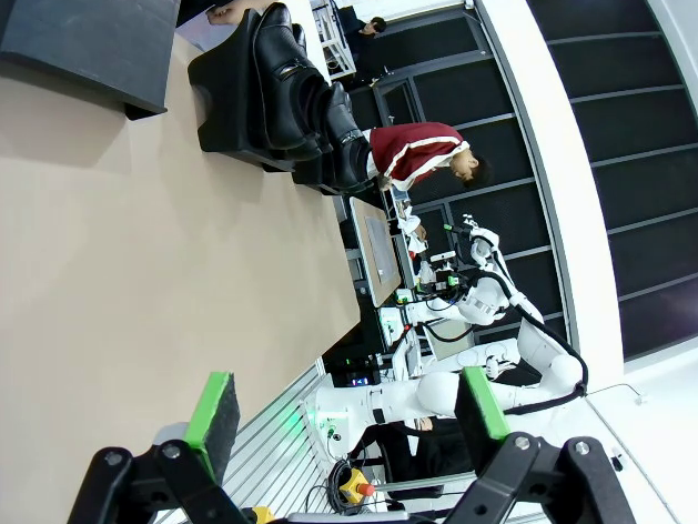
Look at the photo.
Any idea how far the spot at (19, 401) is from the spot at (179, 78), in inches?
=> 19.2 in
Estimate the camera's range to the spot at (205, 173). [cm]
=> 55.4 cm
